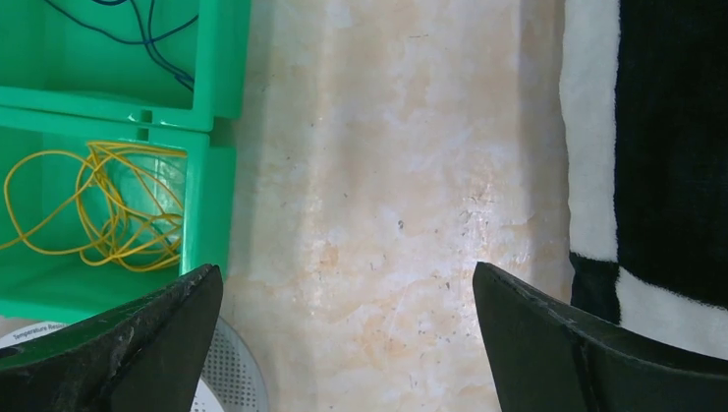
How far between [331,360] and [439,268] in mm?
108

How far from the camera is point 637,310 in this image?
21.0 cm

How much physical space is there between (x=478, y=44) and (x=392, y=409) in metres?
0.273

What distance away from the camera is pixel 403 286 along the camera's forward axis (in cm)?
31.1

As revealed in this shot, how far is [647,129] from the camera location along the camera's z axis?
0.624ft

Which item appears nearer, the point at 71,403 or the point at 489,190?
the point at 71,403

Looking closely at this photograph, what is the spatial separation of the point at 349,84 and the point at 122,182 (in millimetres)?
178

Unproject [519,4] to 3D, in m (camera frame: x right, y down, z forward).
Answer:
(0.103, -0.133, 0.282)

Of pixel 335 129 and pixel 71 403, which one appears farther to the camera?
pixel 335 129

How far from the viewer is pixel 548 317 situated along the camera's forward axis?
0.094m

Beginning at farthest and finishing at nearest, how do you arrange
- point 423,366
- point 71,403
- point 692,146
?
1. point 423,366
2. point 692,146
3. point 71,403

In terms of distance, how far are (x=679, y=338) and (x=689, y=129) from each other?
9.3 cm

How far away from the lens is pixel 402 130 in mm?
296

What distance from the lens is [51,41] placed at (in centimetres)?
29.2

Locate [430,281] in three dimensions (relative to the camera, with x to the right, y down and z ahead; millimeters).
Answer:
(49, 55, 310)

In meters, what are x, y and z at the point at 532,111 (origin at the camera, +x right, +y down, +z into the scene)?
(0.115, -0.064, 0.291)

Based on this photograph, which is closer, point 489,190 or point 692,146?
point 692,146

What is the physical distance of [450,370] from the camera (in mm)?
318

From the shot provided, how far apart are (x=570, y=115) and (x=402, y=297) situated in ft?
0.538

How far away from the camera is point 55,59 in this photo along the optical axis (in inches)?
11.59

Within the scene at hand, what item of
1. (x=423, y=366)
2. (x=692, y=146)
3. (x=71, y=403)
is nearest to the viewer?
(x=71, y=403)

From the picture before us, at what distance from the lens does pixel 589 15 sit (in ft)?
0.731

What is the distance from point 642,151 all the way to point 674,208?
0.098ft
